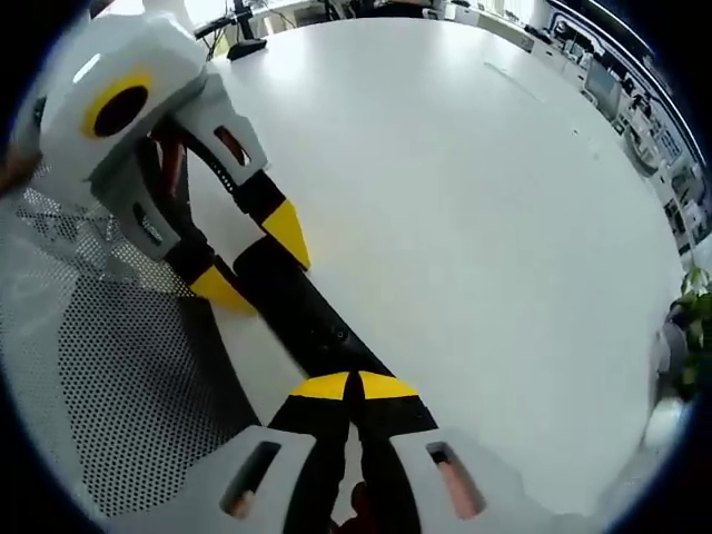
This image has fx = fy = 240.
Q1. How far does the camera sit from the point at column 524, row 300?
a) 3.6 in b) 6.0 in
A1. b

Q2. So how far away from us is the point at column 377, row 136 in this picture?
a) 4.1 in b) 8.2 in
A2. b

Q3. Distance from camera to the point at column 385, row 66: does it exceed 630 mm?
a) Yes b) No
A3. b

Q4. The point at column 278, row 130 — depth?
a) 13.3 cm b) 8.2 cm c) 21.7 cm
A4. c

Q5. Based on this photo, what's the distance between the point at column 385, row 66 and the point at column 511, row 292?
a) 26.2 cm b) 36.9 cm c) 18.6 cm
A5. b

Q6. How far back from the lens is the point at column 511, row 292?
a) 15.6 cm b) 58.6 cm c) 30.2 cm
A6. a

